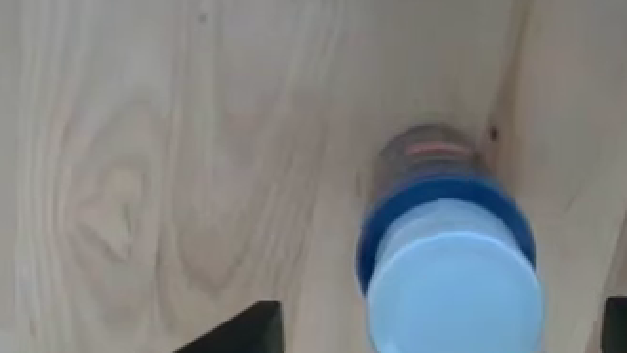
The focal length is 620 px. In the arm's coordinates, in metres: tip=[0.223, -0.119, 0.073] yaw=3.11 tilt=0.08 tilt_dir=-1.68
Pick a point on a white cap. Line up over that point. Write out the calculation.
White cap: at (452, 277)
Spot straight below the gripper: (439, 320)
Offset right in the picture: about -0.001 m
Offset up in the picture: about 0.016 m
Picture right, in the arm's axes = (cos(yaw), sin(yaw)) = (cos(3.11), sin(3.11)) = (-1.000, 0.032)
Picture up, in the arm's axes = (-sin(yaw), cos(yaw)) = (-0.032, -1.000)
Move = offset right * picture right + offset up * picture up = -0.001 * (-1.000, 0.032) + 0.016 * (-0.032, -1.000) = (0.000, -0.016) m
Goal = tip + move = (0.223, -0.119) + (0.000, -0.016) = (0.223, -0.135) m
Distance to move = sqrt(0.000^2 + (-0.016)^2) = 0.016 m
Already lined up (within 0.02 m)? 0.016 < 0.02, so yes
